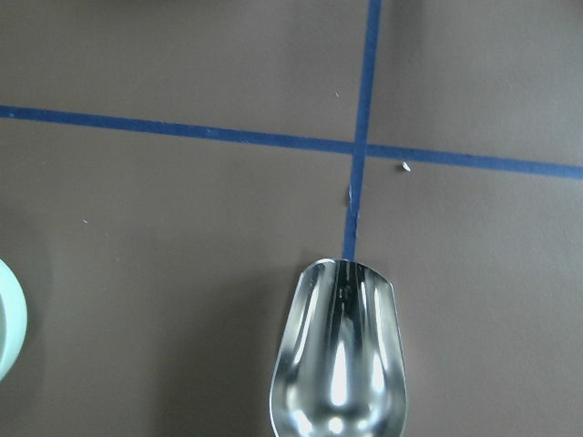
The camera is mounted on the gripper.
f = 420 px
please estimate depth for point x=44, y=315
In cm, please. Its depth is about 34.2 cm.
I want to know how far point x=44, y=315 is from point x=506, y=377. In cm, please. Best guess: 37.4 cm.
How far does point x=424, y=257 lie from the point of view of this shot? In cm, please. That's 33.7 cm.
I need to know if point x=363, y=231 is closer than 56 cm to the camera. yes
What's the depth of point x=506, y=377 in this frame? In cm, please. The depth is 33.3 cm.
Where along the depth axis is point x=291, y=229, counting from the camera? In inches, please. The camera is 13.4 in from point x=291, y=229.
